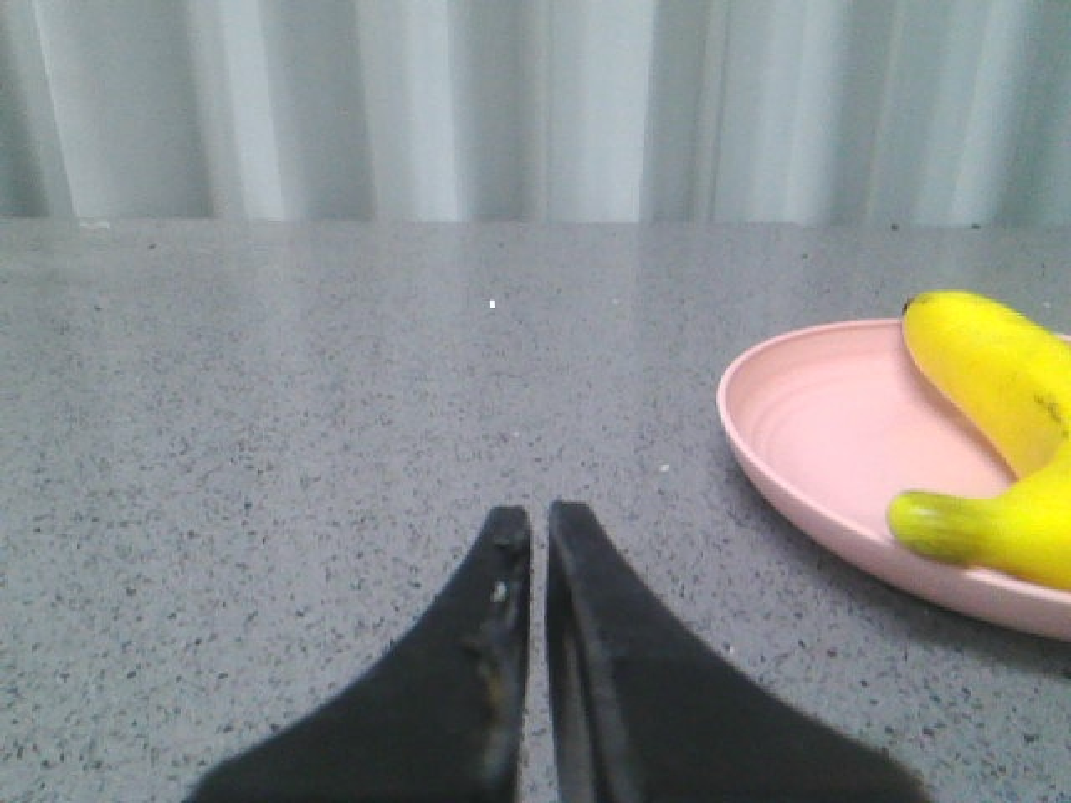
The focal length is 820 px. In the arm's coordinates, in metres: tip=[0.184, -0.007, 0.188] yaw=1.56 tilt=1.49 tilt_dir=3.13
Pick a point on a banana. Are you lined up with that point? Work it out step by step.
Banana: at (994, 360)
Spot straight below the gripper: below the picture
Gap right in the picture ~ 0.170 m
Gap up in the picture ~ 0.177 m
Picture right, in the arm's axes = (cos(yaw), sin(yaw)) = (cos(1.56), sin(1.56)) = (0.011, 1.000)
Picture up, in the arm's axes = (-sin(yaw), cos(yaw)) = (-1.000, 0.011)
Move = gap right * picture right + gap up * picture up = 0.170 * (0.011, 1.000) + 0.177 * (-1.000, 0.011) = (-0.175, 0.172) m
Target = tip + move = (0.184, -0.007) + (-0.175, 0.172) = (0.009, 0.165) m
Distance to move = sqrt((-0.175)**2 + 0.172**2) = 0.245 m
Lined up (within 0.02 m)? 0.245 >= 0.02, so no
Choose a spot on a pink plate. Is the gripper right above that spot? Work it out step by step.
Pink plate: at (834, 422)
Spot straight below the gripper: below the picture
Gap right in the picture ~ 0.129 m
Gap up in the picture ~ 0.201 m
Picture right, in the arm's axes = (cos(yaw), sin(yaw)) = (cos(1.56), sin(1.56)) = (0.011, 1.000)
Picture up, in the arm's axes = (-sin(yaw), cos(yaw)) = (-1.000, 0.011)
Move = gap right * picture right + gap up * picture up = 0.129 * (0.011, 1.000) + 0.201 * (-1.000, 0.011) = (-0.200, 0.131) m
Target = tip + move = (0.184, -0.007) + (-0.200, 0.131) = (-0.016, 0.124) m
Distance to move = sqrt((-0.200)**2 + 0.131**2) = 0.239 m
Lined up (within 0.02 m)? 0.239 >= 0.02, so no
